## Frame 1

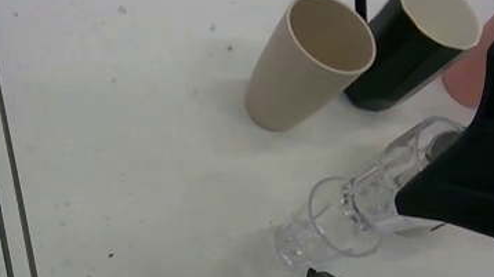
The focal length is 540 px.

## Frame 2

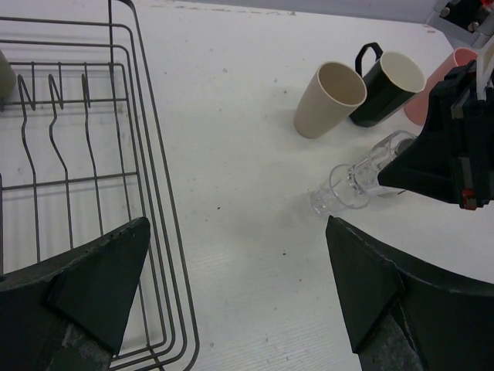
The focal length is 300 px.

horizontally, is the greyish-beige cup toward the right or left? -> right
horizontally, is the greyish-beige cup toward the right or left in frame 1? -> right
